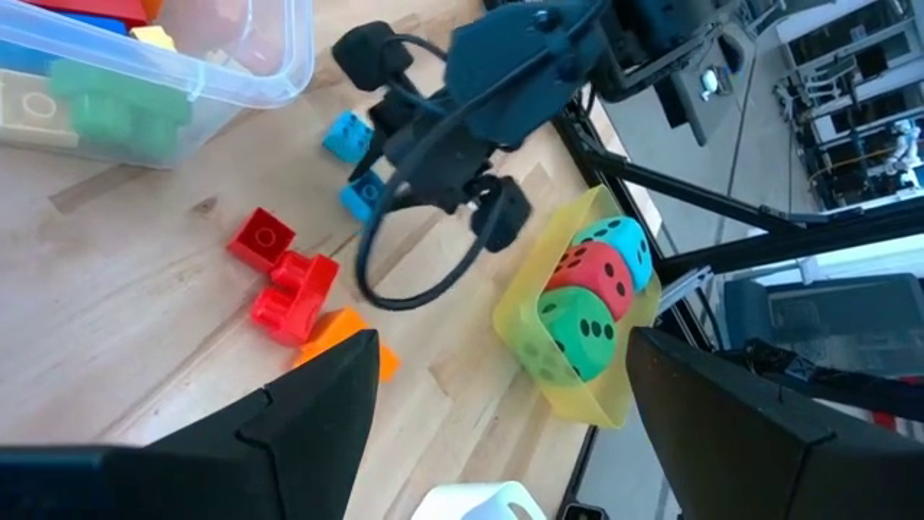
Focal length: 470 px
Right now, the lime green block at x=575, y=317 is 15 in from the gripper tips.
